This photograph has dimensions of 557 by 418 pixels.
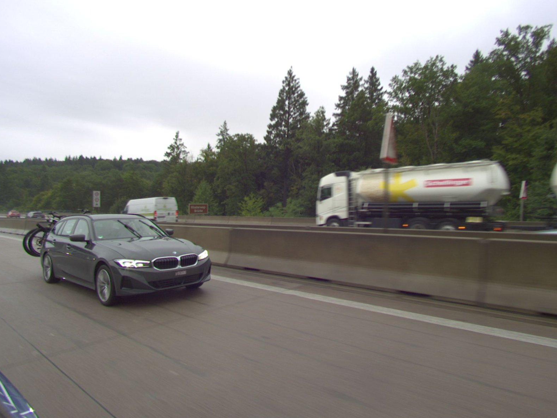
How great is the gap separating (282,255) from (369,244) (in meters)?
2.18

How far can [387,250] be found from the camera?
21.2 ft

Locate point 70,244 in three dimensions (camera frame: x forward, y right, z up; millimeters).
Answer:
(7077, -4218, -691)

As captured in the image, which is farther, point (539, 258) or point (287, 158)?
point (287, 158)

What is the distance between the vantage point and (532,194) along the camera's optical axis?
14.3 metres

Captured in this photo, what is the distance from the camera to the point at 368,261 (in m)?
6.71

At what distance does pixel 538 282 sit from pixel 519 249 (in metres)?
0.49

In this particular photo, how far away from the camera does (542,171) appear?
13972 millimetres

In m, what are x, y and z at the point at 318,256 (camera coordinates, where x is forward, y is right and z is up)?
(7.50, 0.87, -0.99)

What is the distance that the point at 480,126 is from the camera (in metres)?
53.8

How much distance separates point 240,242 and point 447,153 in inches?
1915

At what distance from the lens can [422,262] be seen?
6.05 meters

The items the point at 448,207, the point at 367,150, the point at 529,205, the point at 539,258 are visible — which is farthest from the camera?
the point at 367,150

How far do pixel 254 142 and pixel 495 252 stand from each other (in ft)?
214

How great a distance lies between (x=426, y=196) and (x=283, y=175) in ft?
189

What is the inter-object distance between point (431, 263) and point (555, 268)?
1.63 metres

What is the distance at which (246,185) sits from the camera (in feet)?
217

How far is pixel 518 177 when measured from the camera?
1444 centimetres

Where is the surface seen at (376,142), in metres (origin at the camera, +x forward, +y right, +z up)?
(67.19, 18.70, 12.42)

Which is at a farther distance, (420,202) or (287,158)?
(287,158)

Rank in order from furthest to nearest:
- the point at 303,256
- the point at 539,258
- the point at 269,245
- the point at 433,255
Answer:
the point at 269,245
the point at 303,256
the point at 433,255
the point at 539,258

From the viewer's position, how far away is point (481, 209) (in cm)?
1597

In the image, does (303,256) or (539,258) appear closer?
(539,258)
